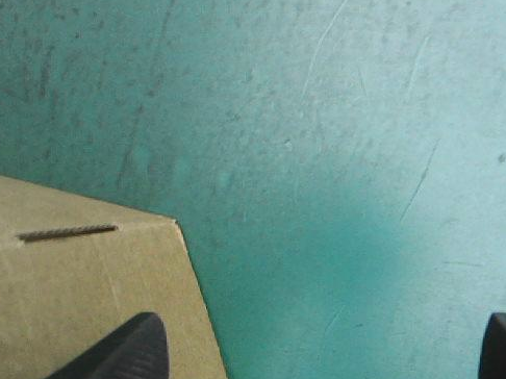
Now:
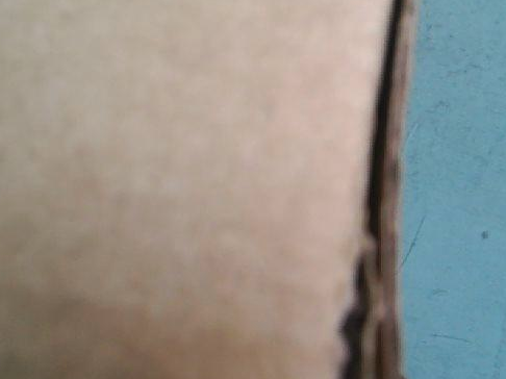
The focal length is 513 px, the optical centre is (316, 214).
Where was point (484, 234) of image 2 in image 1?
[501, 158]
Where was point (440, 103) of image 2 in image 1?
[457, 8]
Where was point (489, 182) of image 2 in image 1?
out of view
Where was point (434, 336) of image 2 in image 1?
[446, 264]
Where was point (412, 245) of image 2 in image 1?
[424, 176]
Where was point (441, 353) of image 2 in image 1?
[453, 278]
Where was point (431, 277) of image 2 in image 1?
[443, 207]
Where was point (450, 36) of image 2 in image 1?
out of view
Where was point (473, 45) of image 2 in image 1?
out of view
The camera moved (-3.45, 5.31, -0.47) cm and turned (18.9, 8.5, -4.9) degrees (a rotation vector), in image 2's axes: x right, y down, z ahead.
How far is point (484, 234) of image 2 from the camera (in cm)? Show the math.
Match in image 1: (501, 158)
Lens distortion: small
With the camera's turn undone = (501, 158) rotated by (-18.9, -8.5, 4.9) degrees = (418, 341)
Shift in y = 341 - 234 = 107 px
Pixels from centre = 341 - 214 = 127 px
Depth = (focal length * move down - pixels from centre * move ahead) / shift = (513 * 5.31 - 127 * (-0.47)) / 107 = (2724.03 - (-59.69)) / 107 = 2783.72 / 107 = 26.0 cm
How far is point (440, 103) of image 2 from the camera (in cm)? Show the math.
Match in image 1: (457, 8)
Lens distortion: small
With the camera's turn undone = (457, 8) rotated by (-18.9, -8.5, 4.9) degrees = (379, 199)
Shift in y = 199 - 103 = 96 px
Pixels from centre = 199 - 214 = -15 px
Depth = (focal length * move down - pixels from centre * move ahead) / shift = (513 * 5.31 - (-15) * (-0.47)) / 96 = (2724.03 - 7.05) / 96 = 2716.98 / 96 = 28.3 cm
